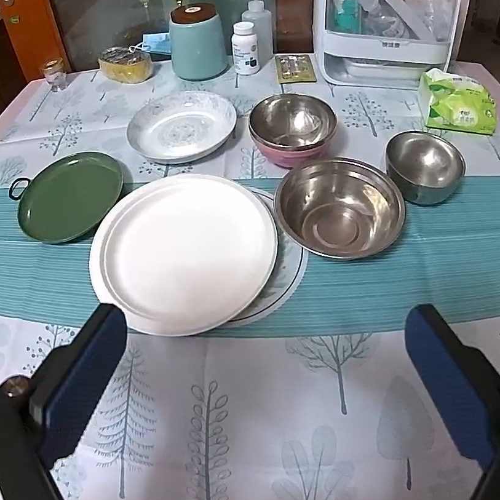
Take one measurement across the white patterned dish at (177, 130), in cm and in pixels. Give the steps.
Real size ≈ 17.6 cm
Edges: (130, 144), (235, 111)
Apparent size = √((235 - 130)² + (144 - 111)²) = 110 px
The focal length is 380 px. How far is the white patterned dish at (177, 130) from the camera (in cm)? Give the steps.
Depth = focal length × real size / apparent size = 380 × 17.6 / 110 = 60.8 cm
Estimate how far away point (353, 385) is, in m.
0.328
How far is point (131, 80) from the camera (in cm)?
71.4
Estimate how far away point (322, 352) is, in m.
0.354
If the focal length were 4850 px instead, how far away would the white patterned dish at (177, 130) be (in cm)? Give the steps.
Depth = focal length × real size / apparent size = 4850 × 17.6 / 110 = 776.0 cm
